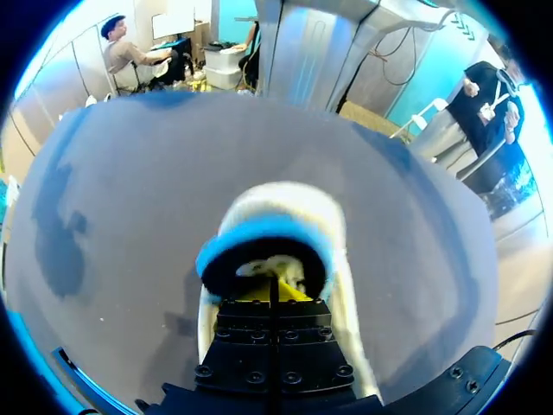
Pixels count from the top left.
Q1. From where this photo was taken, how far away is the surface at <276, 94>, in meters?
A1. 0.570 m.

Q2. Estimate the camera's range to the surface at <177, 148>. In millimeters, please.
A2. 210 mm.

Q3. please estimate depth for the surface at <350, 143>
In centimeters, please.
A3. 25.9 cm.

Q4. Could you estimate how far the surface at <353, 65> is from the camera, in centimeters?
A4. 43.7 cm.

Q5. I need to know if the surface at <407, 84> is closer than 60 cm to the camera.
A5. Nope.

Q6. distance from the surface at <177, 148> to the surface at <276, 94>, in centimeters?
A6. 51.5 cm.

